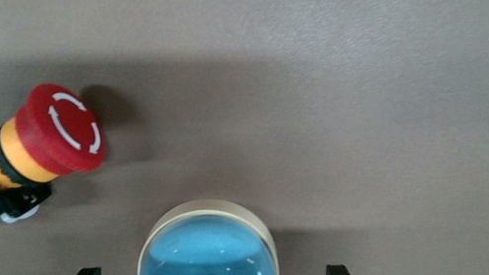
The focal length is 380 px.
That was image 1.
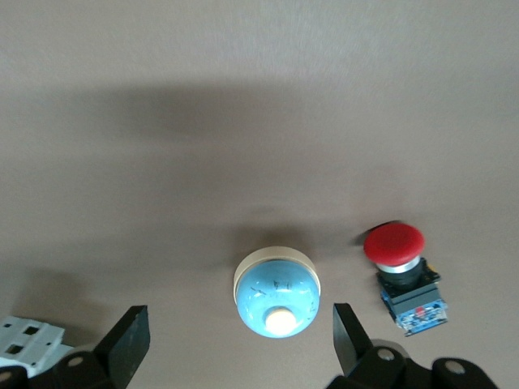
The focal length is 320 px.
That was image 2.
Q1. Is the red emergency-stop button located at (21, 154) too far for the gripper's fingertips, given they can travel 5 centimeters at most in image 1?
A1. yes

